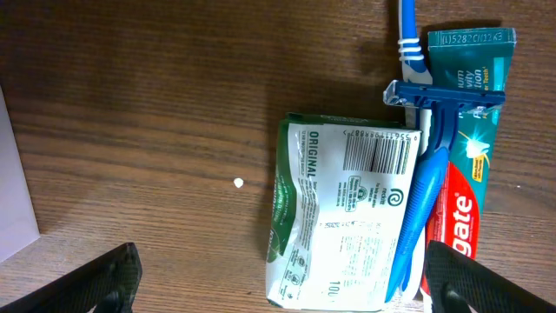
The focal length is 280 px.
Discarding the one that sits higher in the picture, which of the toothpaste tube at <470, 52> or the blue razor at <448, 101> is kept?

The blue razor

If you faced the camera, which of your ears, right or left, would be nearer to the toothpaste tube at <470, 52>?

Left

Would nudging the camera rightward bring the toothpaste tube at <470, 52> closer to the middle of the view?

Yes

